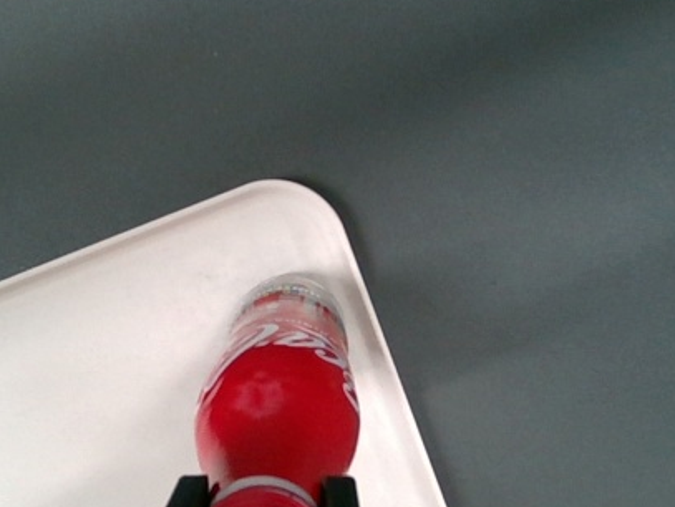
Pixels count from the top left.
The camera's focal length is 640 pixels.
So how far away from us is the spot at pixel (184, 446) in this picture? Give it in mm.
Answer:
307
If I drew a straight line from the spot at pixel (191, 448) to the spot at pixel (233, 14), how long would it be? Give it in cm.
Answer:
20.7
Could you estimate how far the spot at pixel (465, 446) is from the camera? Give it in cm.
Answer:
31.3
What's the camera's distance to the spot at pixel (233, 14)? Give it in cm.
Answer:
29.5
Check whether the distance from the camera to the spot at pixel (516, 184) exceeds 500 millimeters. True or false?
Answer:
False.
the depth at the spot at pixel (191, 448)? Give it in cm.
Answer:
30.7
